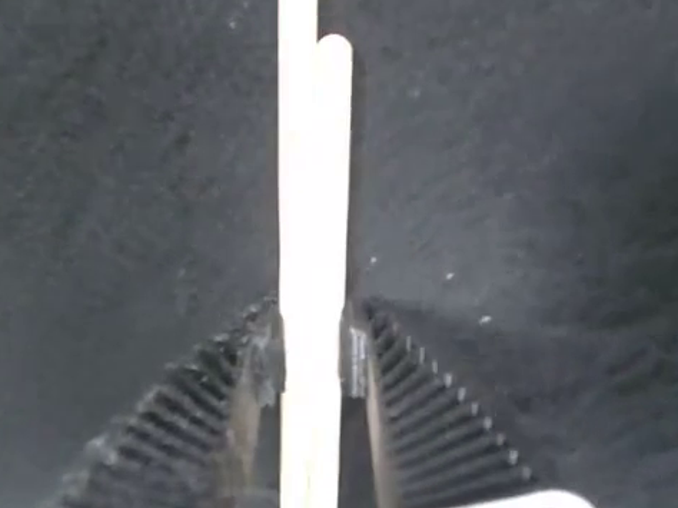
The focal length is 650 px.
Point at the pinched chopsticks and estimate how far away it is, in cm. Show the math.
Pixel: (312, 188)
Endpoints: (279, 244), (346, 244)
Apparent size = 346 - 279 = 67 px
Real size ≈ 1.2 cm
Depth = focal length × real size / apparent size = 650 × 1.2 / 67 = 11.6 cm
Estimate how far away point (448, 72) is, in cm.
10.8
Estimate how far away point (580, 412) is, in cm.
13.2
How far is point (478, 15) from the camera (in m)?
0.10
